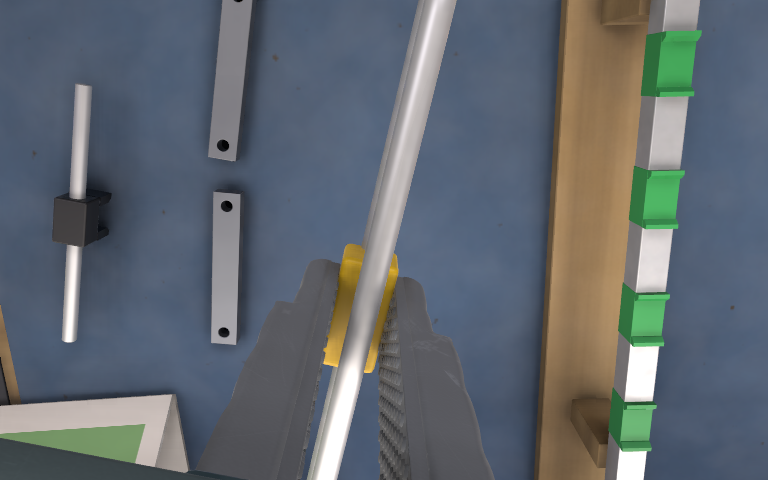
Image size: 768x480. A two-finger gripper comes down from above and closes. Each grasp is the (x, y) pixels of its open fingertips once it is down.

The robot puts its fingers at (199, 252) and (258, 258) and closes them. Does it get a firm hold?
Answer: Yes

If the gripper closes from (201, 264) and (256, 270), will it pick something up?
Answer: Yes

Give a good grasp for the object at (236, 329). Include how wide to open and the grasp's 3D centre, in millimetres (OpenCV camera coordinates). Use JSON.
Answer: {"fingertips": [[197, 264], [261, 269]], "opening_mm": 39, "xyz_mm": [-95, 17, 350]}

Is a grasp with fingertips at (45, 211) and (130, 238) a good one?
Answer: Yes

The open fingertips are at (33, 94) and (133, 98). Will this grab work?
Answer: No

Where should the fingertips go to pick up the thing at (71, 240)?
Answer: [[35, 207], [140, 242]]

